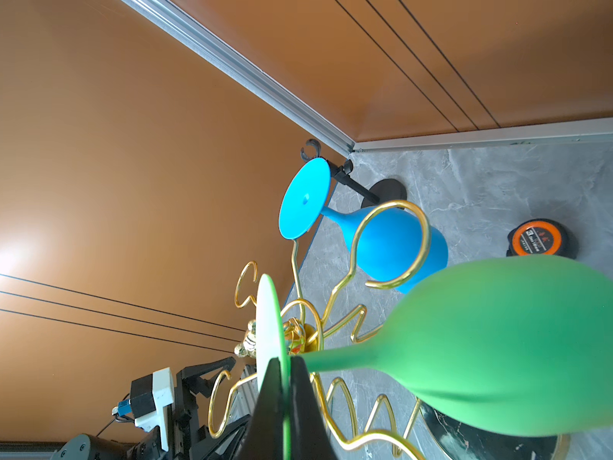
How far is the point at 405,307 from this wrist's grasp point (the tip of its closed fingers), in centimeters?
6.5

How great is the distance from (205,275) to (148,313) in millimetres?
168

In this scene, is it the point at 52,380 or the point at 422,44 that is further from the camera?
the point at 52,380

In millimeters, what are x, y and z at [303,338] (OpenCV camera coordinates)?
(-3, 76, 196)

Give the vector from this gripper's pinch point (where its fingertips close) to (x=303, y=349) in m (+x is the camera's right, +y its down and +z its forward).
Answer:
(0.003, 0.034, 0.098)

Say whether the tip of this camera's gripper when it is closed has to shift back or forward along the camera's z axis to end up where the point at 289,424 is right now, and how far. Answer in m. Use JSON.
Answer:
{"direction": "back", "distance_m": 0.026}

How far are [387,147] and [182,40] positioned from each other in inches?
21.23

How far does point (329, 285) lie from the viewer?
64.0 centimetres

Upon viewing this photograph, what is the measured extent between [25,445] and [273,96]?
3.323 ft

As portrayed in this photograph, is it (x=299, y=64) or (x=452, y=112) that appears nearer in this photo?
(x=452, y=112)

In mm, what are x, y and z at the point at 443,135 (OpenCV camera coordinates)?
(276, -178, 539)

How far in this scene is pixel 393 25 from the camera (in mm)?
363

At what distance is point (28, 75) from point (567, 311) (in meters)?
0.808

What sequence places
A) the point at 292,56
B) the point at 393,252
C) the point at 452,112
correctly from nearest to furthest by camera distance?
1. the point at 393,252
2. the point at 452,112
3. the point at 292,56

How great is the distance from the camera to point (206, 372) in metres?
0.407

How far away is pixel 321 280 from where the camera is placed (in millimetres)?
670

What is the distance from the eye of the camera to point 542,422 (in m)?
0.113

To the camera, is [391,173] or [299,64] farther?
[391,173]

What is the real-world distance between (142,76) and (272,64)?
29.3 centimetres

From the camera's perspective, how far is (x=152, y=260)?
0.639 meters

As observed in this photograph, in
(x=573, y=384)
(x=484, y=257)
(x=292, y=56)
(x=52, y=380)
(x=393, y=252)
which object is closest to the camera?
(x=573, y=384)

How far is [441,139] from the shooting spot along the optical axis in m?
0.535

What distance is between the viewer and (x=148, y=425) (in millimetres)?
317

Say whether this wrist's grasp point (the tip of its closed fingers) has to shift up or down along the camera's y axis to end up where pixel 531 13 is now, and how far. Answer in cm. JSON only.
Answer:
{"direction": "up", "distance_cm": 26.0}

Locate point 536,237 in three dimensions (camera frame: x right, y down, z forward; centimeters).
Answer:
(26.9, 0.8, 32.3)

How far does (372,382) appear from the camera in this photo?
463mm

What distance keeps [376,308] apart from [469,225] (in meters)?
0.210
